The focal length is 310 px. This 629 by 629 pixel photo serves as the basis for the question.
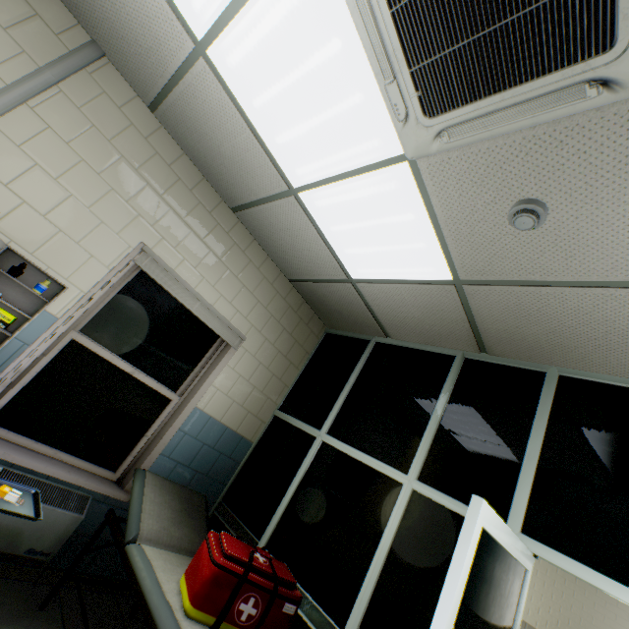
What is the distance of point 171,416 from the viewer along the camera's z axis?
3033 millimetres

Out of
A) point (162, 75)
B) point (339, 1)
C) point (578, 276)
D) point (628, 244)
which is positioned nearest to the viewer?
point (339, 1)

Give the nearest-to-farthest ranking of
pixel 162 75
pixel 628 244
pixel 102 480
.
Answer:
pixel 628 244 → pixel 162 75 → pixel 102 480

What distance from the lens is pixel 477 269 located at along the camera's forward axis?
2.11 meters

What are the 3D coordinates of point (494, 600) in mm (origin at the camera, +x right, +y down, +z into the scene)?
(897, 1419, 1563)

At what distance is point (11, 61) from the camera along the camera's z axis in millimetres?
2045

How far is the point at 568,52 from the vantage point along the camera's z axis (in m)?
1.07

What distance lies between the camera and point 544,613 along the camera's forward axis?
16.9 feet

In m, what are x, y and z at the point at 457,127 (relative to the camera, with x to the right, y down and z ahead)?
(0.65, -0.85, 1.43)

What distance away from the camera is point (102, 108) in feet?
7.86

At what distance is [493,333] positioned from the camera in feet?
8.32

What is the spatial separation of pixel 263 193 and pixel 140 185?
102cm

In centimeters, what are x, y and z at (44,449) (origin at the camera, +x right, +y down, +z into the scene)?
(-207, 104, 242)

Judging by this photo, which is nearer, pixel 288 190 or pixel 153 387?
pixel 288 190

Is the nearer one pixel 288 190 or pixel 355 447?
pixel 288 190

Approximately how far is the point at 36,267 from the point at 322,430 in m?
2.73

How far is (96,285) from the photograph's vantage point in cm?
245

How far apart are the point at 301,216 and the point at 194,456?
254 centimetres

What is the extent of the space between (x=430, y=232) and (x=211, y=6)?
1743 mm

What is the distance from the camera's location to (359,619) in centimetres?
209

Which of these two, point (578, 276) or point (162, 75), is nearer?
point (578, 276)

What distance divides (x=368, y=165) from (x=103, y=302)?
2359 mm

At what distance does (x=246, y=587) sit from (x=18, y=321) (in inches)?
89.9
